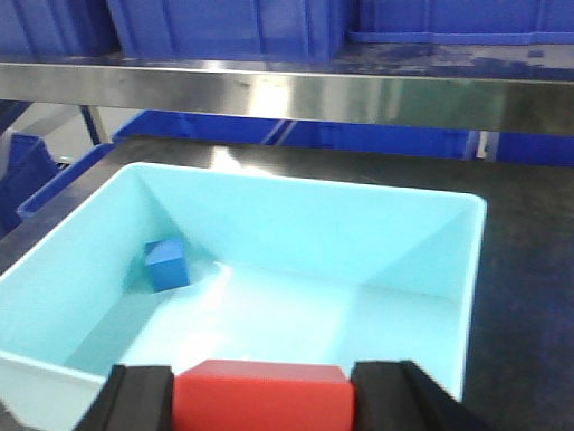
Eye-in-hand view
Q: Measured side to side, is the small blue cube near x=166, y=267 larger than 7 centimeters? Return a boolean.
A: false
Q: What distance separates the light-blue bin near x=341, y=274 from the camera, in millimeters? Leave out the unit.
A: 503
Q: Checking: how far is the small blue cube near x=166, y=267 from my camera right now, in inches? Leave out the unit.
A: 19.9
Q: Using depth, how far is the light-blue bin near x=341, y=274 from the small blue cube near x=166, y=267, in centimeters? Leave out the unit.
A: 15.9
